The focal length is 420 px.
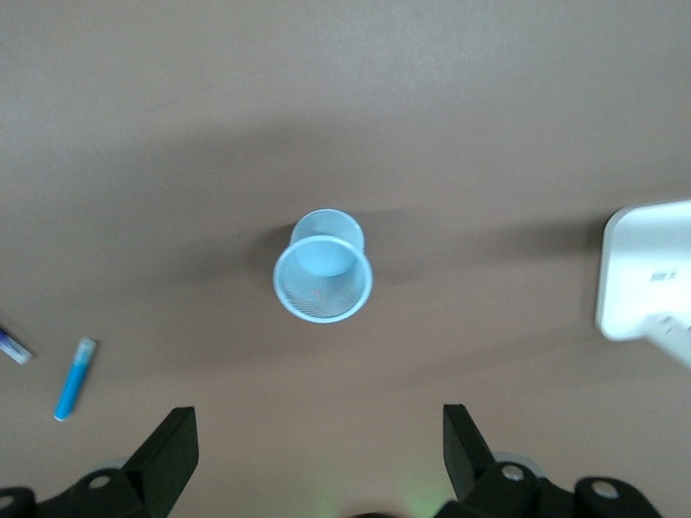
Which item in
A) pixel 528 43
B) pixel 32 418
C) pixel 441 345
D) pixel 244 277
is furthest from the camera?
pixel 32 418

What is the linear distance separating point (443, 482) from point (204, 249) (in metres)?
0.49

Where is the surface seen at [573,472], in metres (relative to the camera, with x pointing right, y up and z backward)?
(0.337, -0.316, -0.618)

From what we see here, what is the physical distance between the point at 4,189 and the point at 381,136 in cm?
40.5

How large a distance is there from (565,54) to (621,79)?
0.06 metres

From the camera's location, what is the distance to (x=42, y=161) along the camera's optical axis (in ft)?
1.42

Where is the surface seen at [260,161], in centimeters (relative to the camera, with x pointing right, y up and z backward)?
(-9.1, 10.4, -43.5)

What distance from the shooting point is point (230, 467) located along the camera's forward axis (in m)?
0.61

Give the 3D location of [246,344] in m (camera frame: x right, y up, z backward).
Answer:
(-0.127, -0.106, -0.524)

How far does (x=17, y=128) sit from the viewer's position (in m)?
0.42

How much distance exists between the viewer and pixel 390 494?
63.2cm

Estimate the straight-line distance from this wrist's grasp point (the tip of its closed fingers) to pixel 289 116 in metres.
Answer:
0.33

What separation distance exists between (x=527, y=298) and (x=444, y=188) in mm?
176

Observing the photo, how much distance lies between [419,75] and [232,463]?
1.858ft

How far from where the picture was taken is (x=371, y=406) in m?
0.56

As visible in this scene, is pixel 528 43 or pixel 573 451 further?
pixel 573 451

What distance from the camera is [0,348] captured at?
0.51m

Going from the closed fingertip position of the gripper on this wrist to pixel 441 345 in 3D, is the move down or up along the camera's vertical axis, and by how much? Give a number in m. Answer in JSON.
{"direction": "down", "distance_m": 0.048}

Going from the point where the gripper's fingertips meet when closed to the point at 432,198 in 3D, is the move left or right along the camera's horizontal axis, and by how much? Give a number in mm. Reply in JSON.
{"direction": "right", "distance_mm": 102}

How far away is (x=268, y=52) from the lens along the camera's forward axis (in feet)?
1.30

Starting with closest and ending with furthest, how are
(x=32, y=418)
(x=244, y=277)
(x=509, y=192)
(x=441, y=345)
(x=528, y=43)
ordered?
(x=528, y=43), (x=509, y=192), (x=244, y=277), (x=441, y=345), (x=32, y=418)

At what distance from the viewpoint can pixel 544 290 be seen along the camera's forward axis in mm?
499

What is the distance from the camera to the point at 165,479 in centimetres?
12.3

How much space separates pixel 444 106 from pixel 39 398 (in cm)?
62.7

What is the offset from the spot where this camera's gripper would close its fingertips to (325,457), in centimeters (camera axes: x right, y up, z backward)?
(-2.2, -22.3, -43.6)

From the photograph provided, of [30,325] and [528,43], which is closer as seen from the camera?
[528,43]

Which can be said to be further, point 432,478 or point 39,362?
point 432,478
